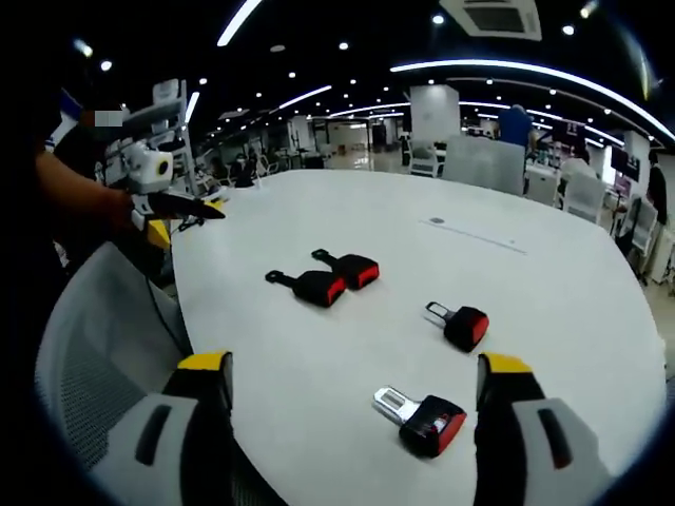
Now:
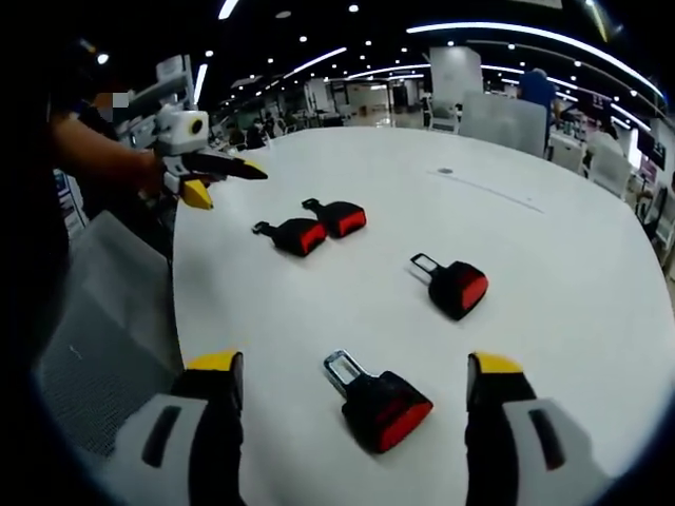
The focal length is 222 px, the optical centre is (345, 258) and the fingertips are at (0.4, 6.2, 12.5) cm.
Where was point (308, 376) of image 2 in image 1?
[359, 409]
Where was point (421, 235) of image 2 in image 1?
[427, 284]
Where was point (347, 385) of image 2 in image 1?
[396, 411]
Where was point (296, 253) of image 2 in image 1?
[320, 304]
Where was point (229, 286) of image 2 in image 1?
[257, 334]
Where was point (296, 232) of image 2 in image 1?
[321, 285]
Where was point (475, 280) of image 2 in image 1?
[479, 321]
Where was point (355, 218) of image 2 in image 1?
[371, 272]
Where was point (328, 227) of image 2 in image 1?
[348, 280]
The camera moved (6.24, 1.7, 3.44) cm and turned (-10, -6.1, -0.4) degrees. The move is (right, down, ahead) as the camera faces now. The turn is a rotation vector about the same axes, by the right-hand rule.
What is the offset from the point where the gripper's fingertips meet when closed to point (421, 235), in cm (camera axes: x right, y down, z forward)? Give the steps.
In image 1: (427, 284)
Lens distortion: small
Corrected for the turn = (427, 284) rotated by (10, 6.1, 0.4) degrees = (455, 246)
Disparity in x = 455 - 421 = 34 px
Pixels from centre = 455 - 345 = 110 px
Depth = (focal length * move right - pixels from centre * move ahead) / disparity = (222 * 6.24 - 110 * 3.44) / 34 = (1385.28 - 378.4) / 34 = 1006.88 / 34 = 29.6 cm
Right of the camera: about 10.5 cm
Down from the camera: about -3.2 cm
From the fingertips = (right, down, depth) - fingertips = (10.5, -3.2, 29.6) - (0.4, 6.2, 12.5) = (10.1, -9.4, 17.1) cm
Between the fingers? no
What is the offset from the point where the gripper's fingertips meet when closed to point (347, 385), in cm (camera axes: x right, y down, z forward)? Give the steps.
In image 1: (396, 411)
Lens distortion: too large to triangulate
Depth by eye: about 14.4 cm
Right of the camera: about 0.1 cm
Down from the camera: about 9.3 cm
From the fingertips = (right, down, depth) - fingertips = (0.1, 9.3, 14.4) - (0.4, 6.2, 12.5) = (-0.3, 3.1, 1.9) cm
Between the fingers? no
